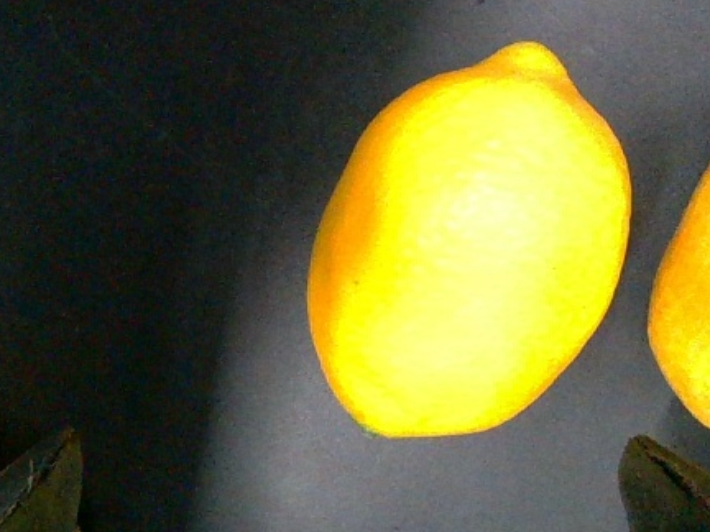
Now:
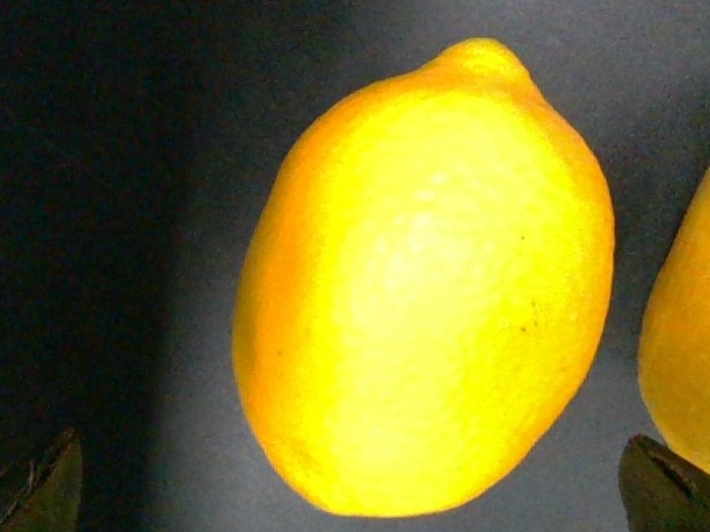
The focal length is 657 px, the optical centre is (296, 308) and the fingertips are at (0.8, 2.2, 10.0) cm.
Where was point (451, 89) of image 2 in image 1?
[503, 79]
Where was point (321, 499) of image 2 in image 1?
[370, 421]
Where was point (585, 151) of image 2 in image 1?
[610, 135]
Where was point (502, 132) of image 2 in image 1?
[542, 113]
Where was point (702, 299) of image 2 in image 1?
[700, 257]
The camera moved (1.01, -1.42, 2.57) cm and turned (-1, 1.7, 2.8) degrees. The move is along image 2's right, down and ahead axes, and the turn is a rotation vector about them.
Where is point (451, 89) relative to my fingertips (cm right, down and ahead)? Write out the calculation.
Match in image 1: (503, 79)
Lens distortion: small
With the camera's turn undone = (503, 79) rotated by (1, -1.7, -2.8) degrees = (471, 59)
Parallax in y = 59 − 89 = -30 px
Pixels from centre = 59 − 308 = -249 px
Depth = (focal length × move down − pixels from centre × move ahead) / parallax = (657 × (-1.42) − (-249) × 2.57) / (-30) = (-932.94 − (-639.93)) / (-30) = -293.01 / (-30) = 9.8 cm
Right of the camera = (x − centre x) × depth / focal length = (451 − 296) × 9.8 / 657 = 2.3 cm
Down from the camera = (y − centre y) × depth / focal length = (89 − 308) × 9.8 / 657 = -3.3 cm
From the fingertips = (right, down, depth) − fingertips = (2.3, -3.3, 9.8) − (0.8, 2.2, 10.0) = (1.5, -5.5, -0.2) cm
Between the fingers? no
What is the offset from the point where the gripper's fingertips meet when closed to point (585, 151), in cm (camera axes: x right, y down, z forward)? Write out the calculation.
Match in image 1: (610, 135)
Lens distortion: small
With the camera's turn undone = (610, 135) rotated by (1, -1.7, -2.8) degrees = (579, 111)
Parallax in y = 111 − 151 = -40 px
Pixels from centre = 111 − 308 = -197 px
Depth = (focal length × move down − pixels from centre × move ahead) / parallax = (657 × (-1.42) − (-197) × 2.57) / (-40) = (-932.94 − (-506.29)) / (-40) = -426.65 / (-40) = 10.7 cm
Right of the camera = (x − centre x) × depth / focal length = (585 − 296) × 10.7 / 657 = 4.7 cm
Down from the camera = (y − centre y) × depth / focal length = (151 − 308) × 10.7 / 657 = -2.6 cm
From the fingertips = (right, down, depth) − fingertips = (4.7, -2.6, 10.7) − (0.8, 2.2, 10.0) = (3.9, -4.8, 0.7) cm
Between the fingers? no
